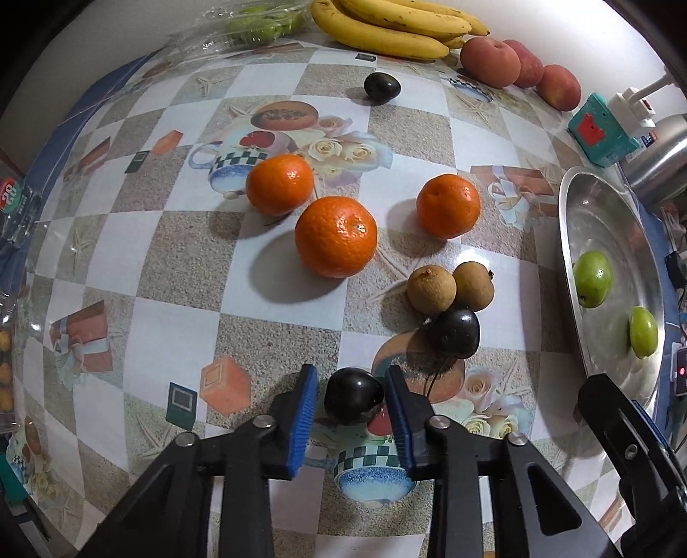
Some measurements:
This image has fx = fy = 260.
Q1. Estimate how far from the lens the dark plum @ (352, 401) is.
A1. From where the picture was taken, the dark plum @ (352, 401) is about 108 mm away.

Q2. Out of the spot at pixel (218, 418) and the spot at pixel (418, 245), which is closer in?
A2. Comparing how far the spot at pixel (218, 418) and the spot at pixel (418, 245) are from the camera, the nearer is the spot at pixel (218, 418).

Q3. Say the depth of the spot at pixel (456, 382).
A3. The spot at pixel (456, 382) is at a depth of 135 mm.

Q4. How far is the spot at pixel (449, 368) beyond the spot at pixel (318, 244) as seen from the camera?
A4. The extra depth of the spot at pixel (449, 368) over the spot at pixel (318, 244) is 24 mm.

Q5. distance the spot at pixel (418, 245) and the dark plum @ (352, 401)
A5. The straight-line distance between the spot at pixel (418, 245) and the dark plum @ (352, 401) is 94 mm.

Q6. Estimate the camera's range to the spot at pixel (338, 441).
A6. The z-distance from the camera to the spot at pixel (338, 441) is 122 mm.

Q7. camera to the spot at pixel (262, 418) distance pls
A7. The depth of the spot at pixel (262, 418) is 77 mm.

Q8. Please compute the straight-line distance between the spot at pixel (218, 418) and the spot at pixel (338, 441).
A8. The estimated distance from the spot at pixel (338, 441) to the spot at pixel (218, 418) is 66 mm.

